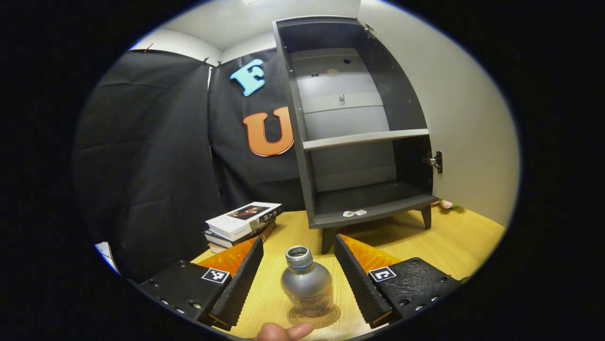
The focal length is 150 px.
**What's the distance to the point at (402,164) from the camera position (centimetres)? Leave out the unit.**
46

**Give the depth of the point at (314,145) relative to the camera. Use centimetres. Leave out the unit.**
30

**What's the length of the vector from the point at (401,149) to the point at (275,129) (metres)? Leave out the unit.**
0.61

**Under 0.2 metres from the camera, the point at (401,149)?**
No.

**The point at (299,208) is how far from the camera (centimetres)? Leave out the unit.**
76

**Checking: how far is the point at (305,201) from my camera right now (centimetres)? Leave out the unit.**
33

